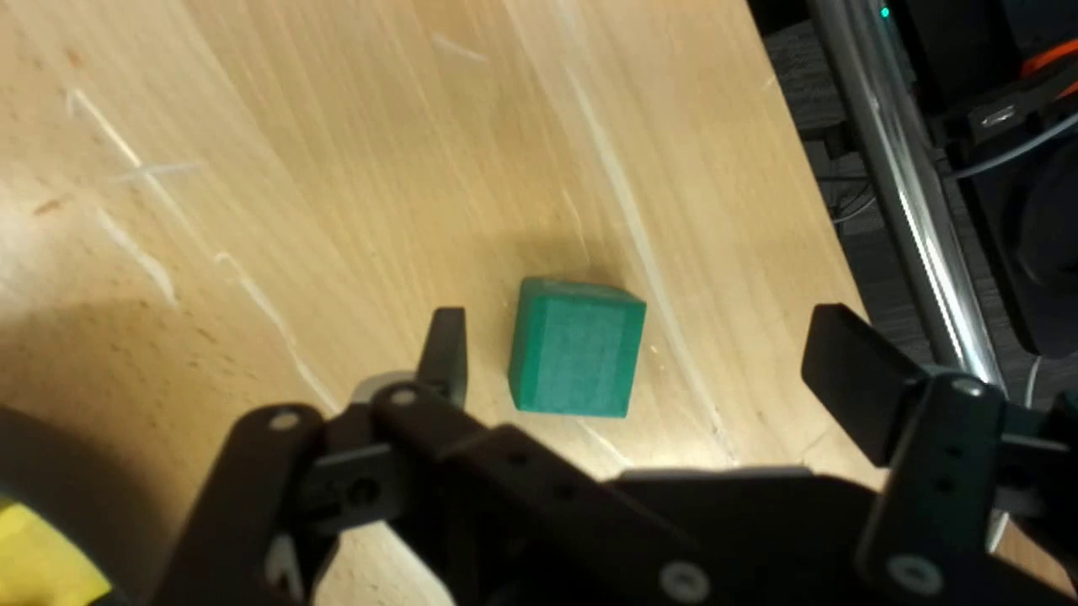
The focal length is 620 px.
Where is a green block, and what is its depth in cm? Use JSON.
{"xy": [578, 331], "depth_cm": 19.7}
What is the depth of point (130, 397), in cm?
20.7
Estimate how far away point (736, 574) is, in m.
0.08
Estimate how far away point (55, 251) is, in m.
0.19
